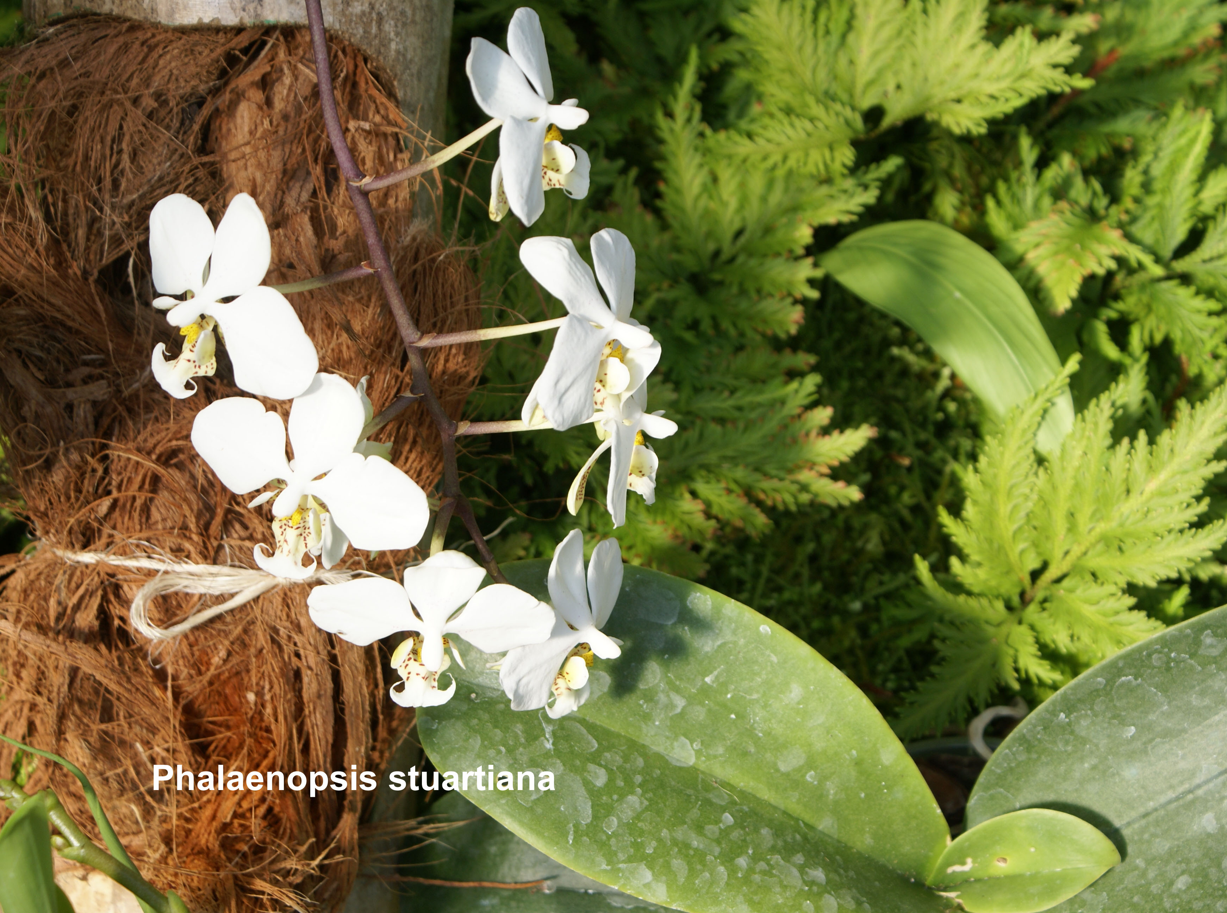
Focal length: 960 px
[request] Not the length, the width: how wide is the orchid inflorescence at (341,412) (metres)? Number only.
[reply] 0.10
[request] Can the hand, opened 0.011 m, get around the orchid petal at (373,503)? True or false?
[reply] false
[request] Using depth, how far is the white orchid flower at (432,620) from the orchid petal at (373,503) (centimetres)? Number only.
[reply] 3
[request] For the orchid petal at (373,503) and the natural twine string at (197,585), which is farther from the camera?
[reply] natural twine string
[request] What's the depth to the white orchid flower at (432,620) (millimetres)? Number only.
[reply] 211
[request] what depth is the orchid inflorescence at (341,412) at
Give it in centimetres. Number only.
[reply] 20
